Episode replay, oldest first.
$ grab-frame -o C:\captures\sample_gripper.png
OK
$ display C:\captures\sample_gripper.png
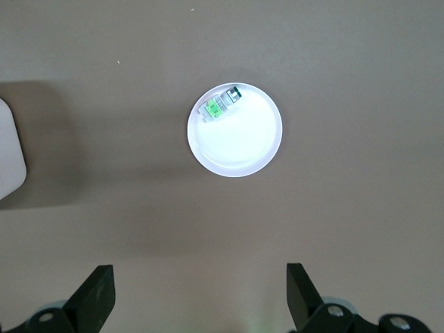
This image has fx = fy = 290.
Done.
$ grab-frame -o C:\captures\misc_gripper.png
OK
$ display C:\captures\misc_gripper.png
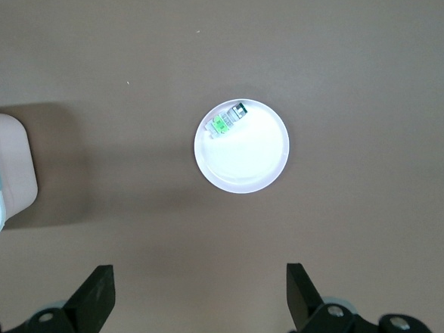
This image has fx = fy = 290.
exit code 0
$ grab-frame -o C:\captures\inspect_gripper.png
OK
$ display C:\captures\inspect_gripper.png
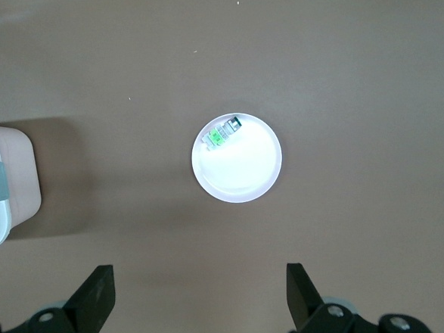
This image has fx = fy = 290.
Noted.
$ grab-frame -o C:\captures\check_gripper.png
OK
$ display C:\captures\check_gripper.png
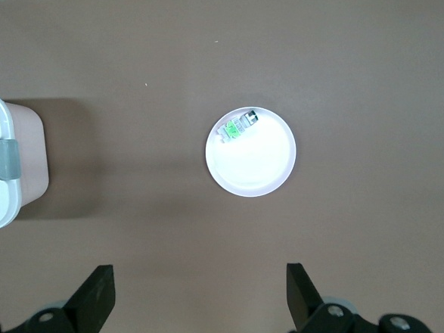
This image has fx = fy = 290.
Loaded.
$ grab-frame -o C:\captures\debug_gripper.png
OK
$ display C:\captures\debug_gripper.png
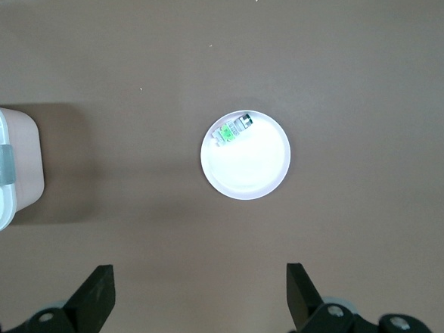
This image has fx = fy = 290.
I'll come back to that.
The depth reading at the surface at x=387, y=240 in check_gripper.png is 642 millimetres.
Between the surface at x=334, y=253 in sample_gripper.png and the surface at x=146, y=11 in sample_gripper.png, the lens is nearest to the surface at x=146, y=11 in sample_gripper.png.
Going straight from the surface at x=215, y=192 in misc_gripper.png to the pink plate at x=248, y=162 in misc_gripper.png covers 93 millimetres.
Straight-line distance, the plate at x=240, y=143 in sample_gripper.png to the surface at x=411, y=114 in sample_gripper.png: 345 millimetres.
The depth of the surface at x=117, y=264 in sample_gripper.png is 663 millimetres.
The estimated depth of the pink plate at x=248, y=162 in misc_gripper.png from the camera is 588 millimetres.
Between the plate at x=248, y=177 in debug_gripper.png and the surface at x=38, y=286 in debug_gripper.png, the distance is 532 millimetres.
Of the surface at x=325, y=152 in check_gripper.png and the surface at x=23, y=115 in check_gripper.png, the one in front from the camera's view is the surface at x=23, y=115 in check_gripper.png.
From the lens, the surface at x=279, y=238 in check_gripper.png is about 641 millimetres away.
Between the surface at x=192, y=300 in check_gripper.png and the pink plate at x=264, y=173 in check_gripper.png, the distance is 331 millimetres.
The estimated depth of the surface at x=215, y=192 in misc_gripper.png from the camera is 604 millimetres.
